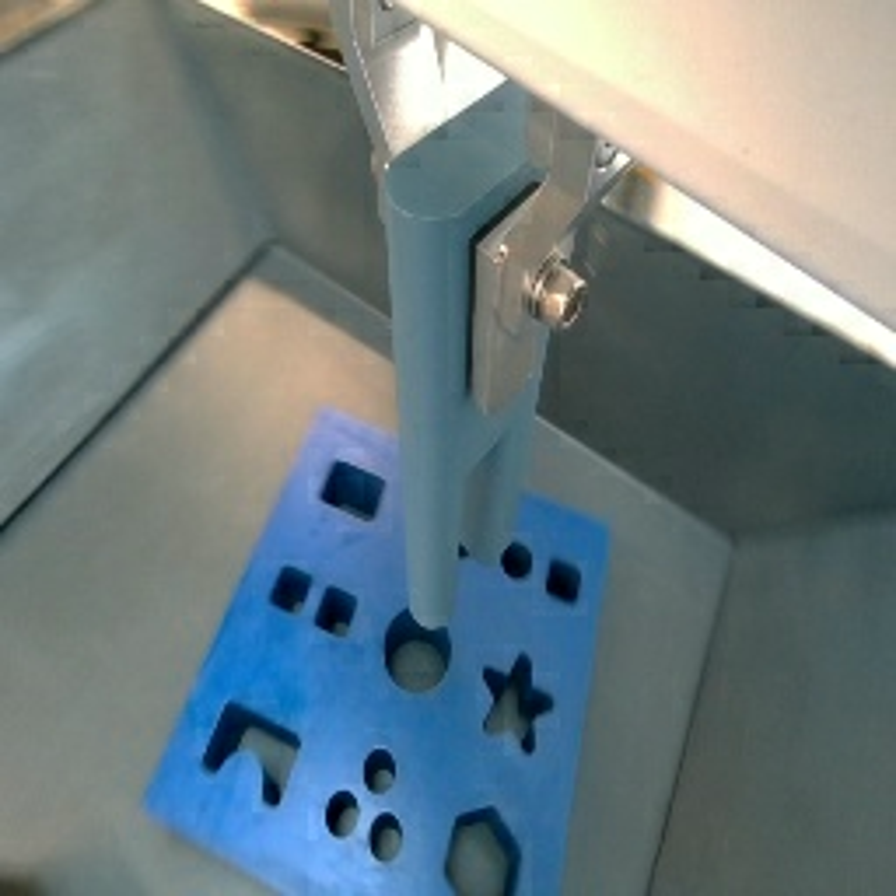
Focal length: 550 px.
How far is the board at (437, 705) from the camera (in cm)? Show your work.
Physical size: about 22.7 cm
Endpoints: (224, 618), (574, 761)
Size in the image = sqrt((574 - 224)^2 + (761 - 618)^2) = 378 px
Depth = focal length * physical size / size in the image = 550 * 22.7 / 378 = 33.0 cm
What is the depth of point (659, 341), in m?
0.410
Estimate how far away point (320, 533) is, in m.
0.378
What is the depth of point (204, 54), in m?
0.517
